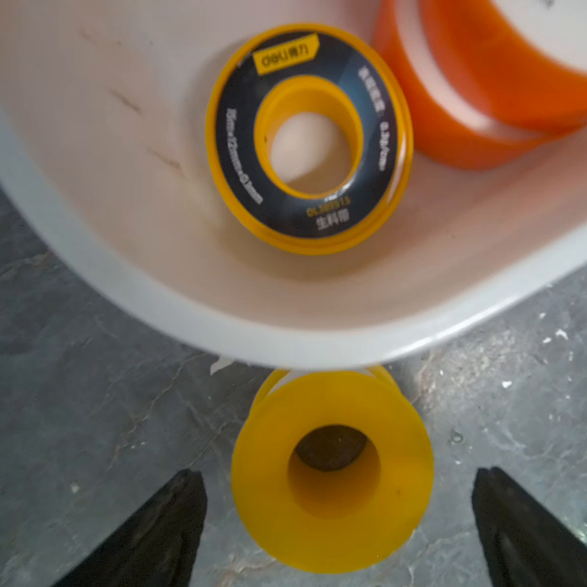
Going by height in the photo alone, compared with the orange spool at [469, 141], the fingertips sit lower.
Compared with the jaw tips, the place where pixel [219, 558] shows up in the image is lower.
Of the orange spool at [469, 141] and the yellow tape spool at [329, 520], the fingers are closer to the yellow tape spool.
